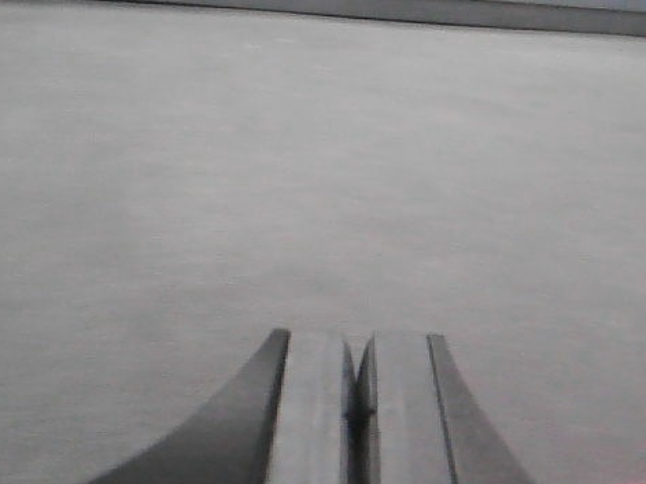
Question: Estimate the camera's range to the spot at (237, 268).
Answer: Around 380 mm.

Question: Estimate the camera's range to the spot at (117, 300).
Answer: Around 343 mm.

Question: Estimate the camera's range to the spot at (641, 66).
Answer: Around 974 mm.

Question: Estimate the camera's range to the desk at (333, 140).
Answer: Around 559 mm.

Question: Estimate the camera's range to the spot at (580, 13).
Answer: Around 1131 mm.

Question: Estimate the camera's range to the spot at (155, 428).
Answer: Around 266 mm.

